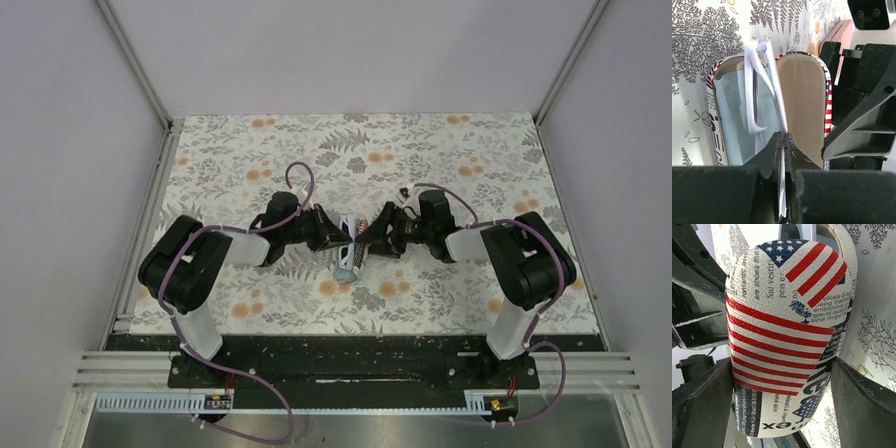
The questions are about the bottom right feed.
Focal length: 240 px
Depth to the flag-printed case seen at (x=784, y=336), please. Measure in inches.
4.3
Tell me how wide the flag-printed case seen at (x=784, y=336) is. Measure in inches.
2.3
